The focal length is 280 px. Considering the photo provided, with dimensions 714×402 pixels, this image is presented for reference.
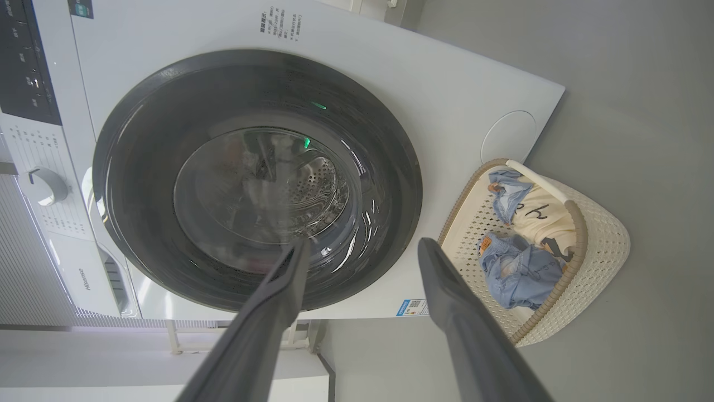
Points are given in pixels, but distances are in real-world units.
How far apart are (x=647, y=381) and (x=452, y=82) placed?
1.479ft

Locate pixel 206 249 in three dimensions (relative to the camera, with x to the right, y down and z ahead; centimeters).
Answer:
(-26.3, 8.6, 48.2)

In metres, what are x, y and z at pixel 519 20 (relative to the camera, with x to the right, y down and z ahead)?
(0.354, -0.387, 0.579)

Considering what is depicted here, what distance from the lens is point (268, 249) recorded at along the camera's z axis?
53.6 centimetres

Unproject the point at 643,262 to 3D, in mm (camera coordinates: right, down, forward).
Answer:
(362, 78, 331)

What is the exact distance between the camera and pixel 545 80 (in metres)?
0.428

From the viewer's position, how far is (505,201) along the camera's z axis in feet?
1.462

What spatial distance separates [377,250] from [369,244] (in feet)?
0.066

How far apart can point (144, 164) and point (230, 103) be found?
149 mm

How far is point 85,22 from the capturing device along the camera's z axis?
0.281 meters

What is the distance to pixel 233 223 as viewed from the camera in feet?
1.615

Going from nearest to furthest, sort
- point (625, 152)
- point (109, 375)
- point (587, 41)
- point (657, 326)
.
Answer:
point (657, 326)
point (625, 152)
point (587, 41)
point (109, 375)

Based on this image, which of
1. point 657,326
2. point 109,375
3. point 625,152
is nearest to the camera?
point 657,326

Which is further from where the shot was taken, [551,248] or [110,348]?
[110,348]

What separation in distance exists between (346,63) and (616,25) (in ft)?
1.354

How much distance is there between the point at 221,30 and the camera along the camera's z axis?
0.314 meters

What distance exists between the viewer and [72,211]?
38.6cm

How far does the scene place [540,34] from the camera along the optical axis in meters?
0.526

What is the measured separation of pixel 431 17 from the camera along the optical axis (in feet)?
3.149

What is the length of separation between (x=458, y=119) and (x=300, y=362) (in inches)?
74.03

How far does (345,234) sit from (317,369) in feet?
5.186

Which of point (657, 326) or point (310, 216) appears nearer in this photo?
point (657, 326)
